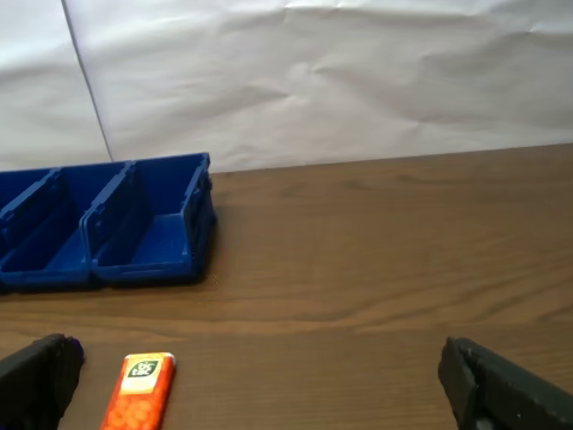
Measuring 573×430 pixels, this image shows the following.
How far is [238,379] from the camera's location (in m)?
0.289

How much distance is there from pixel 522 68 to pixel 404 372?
484mm

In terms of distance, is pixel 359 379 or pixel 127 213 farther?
pixel 127 213

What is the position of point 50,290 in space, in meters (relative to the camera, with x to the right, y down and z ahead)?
(-0.248, 0.080, 0.394)

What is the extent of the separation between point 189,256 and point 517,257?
31.5cm

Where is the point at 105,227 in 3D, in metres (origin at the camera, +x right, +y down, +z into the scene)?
(-0.183, 0.013, 0.383)

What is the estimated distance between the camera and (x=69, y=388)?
0.088 metres

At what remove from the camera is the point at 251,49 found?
1.740 ft

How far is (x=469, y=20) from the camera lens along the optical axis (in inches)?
20.74

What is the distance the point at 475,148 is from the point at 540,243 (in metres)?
0.249

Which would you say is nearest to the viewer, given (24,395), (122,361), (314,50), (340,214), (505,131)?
(24,395)

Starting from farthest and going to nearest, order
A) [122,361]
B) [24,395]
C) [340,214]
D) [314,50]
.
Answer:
[314,50], [340,214], [122,361], [24,395]

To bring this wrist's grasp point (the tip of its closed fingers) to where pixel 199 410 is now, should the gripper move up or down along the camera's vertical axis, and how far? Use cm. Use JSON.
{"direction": "down", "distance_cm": 10.6}

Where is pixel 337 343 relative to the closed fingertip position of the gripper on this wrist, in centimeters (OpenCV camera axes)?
(4.6, 7.1, 21.4)

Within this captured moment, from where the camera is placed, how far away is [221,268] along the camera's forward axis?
41.0cm

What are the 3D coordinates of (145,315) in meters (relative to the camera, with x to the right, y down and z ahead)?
(-0.132, 0.094, 0.354)

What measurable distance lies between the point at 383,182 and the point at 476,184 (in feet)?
0.383

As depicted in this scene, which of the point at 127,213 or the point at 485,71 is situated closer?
the point at 127,213

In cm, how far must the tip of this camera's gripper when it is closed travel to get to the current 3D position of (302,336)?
23.4

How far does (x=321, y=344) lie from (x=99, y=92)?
47.6 centimetres

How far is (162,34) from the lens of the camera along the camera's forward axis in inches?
20.43

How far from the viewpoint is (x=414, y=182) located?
0.544m

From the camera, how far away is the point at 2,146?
0.594 metres

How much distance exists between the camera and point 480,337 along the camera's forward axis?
310 millimetres

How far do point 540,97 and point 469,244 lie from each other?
31.5 centimetres

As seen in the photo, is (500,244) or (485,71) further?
(485,71)

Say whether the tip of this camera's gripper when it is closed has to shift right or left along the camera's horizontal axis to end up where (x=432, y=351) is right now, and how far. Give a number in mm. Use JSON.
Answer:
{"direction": "right", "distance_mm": 116}
